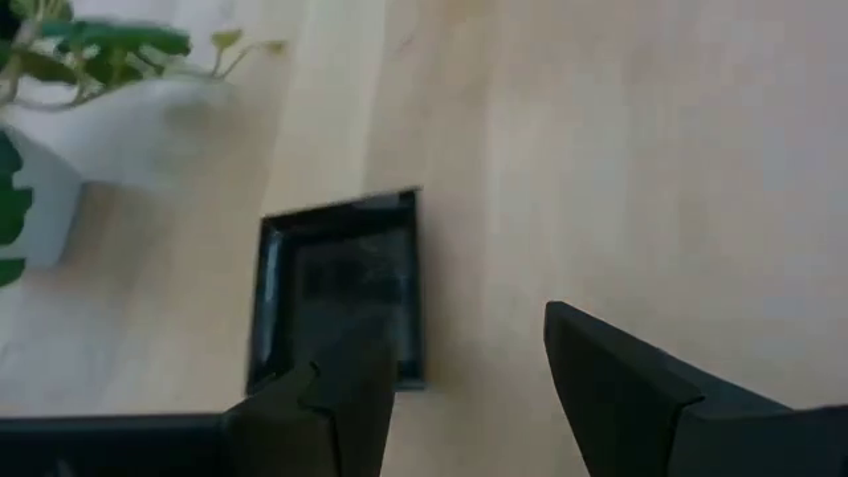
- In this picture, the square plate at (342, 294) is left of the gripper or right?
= left
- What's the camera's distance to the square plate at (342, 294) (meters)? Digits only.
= 0.152
